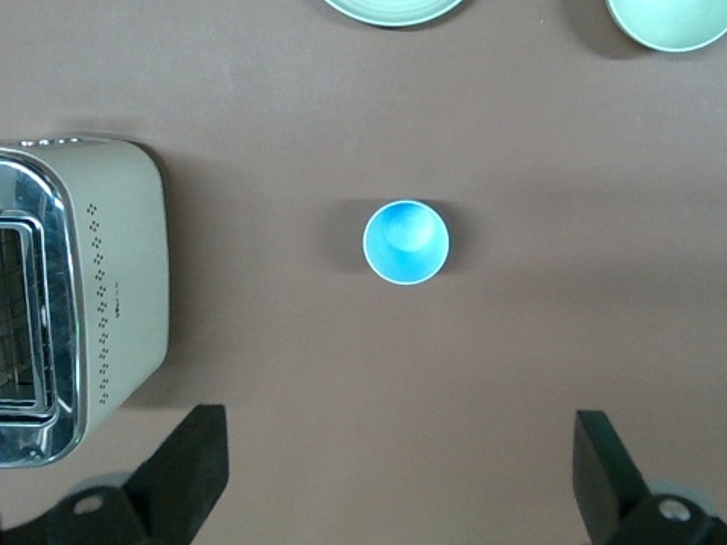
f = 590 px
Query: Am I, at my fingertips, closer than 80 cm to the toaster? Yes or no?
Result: Yes
